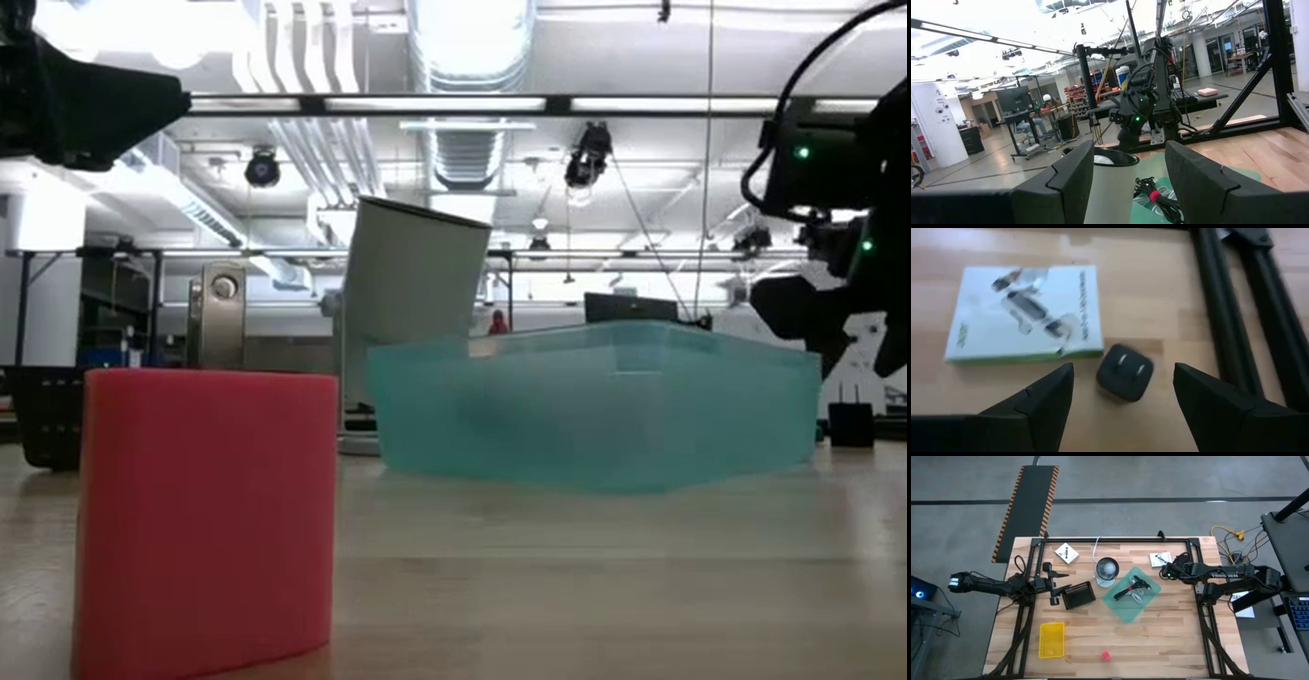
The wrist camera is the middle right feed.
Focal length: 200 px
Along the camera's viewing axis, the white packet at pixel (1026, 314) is 168 mm out.
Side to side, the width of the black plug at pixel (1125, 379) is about 38 mm.
